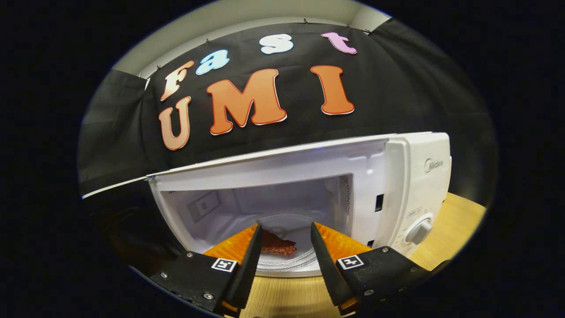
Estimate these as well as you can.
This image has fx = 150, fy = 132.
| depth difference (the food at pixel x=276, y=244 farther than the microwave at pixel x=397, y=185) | 15.1 centimetres |
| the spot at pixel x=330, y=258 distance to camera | 7.4 centimetres |
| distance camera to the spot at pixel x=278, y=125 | 52.6 centimetres |
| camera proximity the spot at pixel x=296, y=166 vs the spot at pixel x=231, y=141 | the spot at pixel x=296, y=166 |
